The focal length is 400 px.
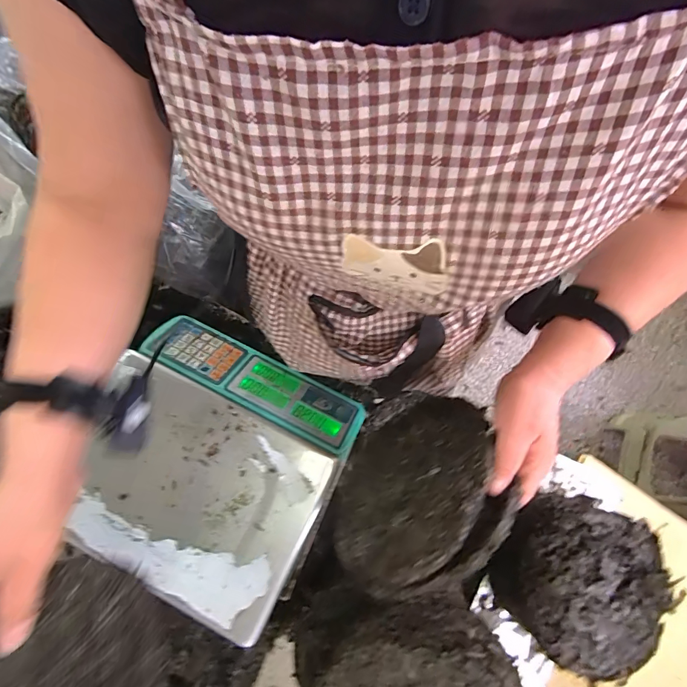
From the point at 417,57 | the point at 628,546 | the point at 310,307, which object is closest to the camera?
the point at 417,57

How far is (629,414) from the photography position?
1.269 metres

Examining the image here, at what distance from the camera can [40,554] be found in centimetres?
29.0

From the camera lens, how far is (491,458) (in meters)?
0.343

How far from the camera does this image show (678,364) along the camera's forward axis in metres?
1.342

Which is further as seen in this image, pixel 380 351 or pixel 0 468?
pixel 380 351

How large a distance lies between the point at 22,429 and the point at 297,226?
0.259m

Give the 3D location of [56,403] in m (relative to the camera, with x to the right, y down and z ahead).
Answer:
(-0.219, 0.046, 0.304)

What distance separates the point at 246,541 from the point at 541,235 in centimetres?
45.6

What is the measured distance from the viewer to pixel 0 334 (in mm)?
568

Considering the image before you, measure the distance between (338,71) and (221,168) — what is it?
0.081m

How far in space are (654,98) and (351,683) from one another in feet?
1.558

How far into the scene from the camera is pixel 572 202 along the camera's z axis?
187 mm

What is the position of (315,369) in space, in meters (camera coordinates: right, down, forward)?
(-0.033, 0.031, 0.486)

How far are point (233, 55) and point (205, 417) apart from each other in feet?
1.412

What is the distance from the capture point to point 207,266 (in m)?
0.640

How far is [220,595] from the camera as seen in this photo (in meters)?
0.461

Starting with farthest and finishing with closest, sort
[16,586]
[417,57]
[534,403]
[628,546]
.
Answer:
[628,546] > [534,403] > [16,586] > [417,57]

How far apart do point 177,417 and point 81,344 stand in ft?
0.709

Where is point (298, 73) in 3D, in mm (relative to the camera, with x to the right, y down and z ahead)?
(-19, -112, 165)

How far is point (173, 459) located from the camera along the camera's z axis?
0.497 metres

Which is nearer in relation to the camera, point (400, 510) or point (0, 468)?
point (0, 468)

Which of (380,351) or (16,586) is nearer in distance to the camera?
(16,586)
